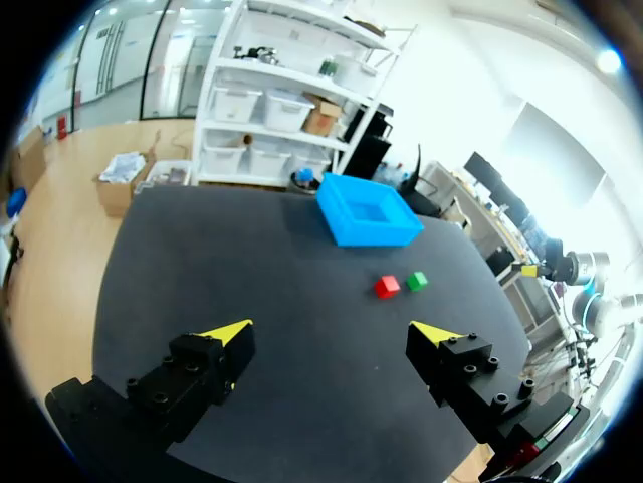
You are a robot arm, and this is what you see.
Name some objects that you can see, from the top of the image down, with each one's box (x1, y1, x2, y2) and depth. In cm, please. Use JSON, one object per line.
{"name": "white plastic storage box", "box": [334, 55, 378, 96], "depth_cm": 105.1}
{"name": "white plastic storage box", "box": [212, 83, 262, 123], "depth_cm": 95.0}
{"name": "white plastic storage box", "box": [264, 89, 314, 132], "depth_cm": 109.8}
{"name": "cardboard box", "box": [303, 94, 342, 137], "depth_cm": 127.1}
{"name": "white metal shelf", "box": [202, 119, 349, 151], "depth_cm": 112.7}
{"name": "white plastic storage box", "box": [200, 131, 247, 174], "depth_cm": 120.8}
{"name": "white plastic storage box", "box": [249, 138, 290, 178], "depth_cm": 137.4}
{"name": "black office chair", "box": [398, 144, 441, 218], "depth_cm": 158.7}
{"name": "white plastic storage box", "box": [289, 145, 331, 179], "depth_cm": 162.3}
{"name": "black computer monitor", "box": [464, 152, 501, 191], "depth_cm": 243.8}
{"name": "white plastic storage box", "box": [146, 160, 192, 186], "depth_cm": 115.6}
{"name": "blue plastic bin", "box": [316, 173, 424, 247], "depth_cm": 54.2}
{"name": "white metal shelf", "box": [197, 173, 288, 187], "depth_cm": 139.7}
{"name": "green cube", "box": [407, 272, 428, 292], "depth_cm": 41.7}
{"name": "red cube", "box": [375, 275, 400, 299], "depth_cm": 36.7}

